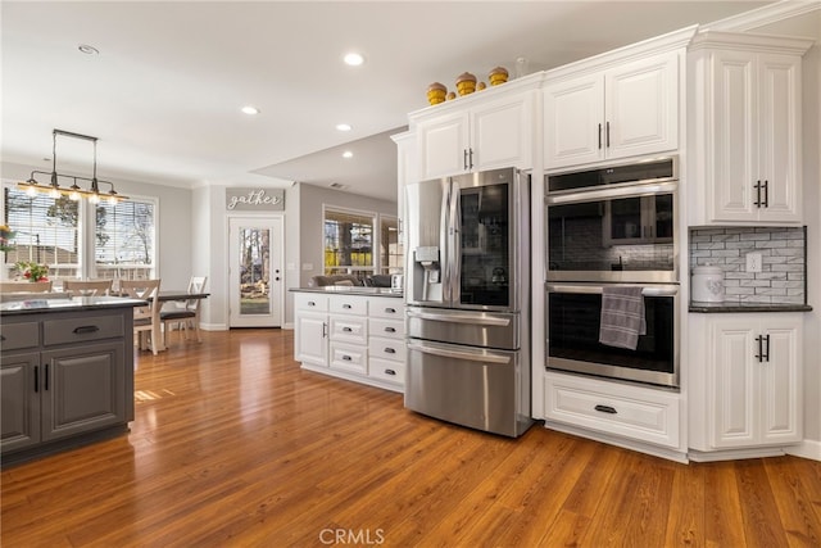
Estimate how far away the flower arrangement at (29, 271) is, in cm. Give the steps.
Edge pixels: (14, 268), (48, 268)
Real size ≈ 37.2 cm
Size in pixels = 48 − 14 = 34 px
Focal length ≈ 390 px
Depth = focal length × real size ÷ size in pixels = 390 × 37.2 ÷ 34 = 426.7 cm
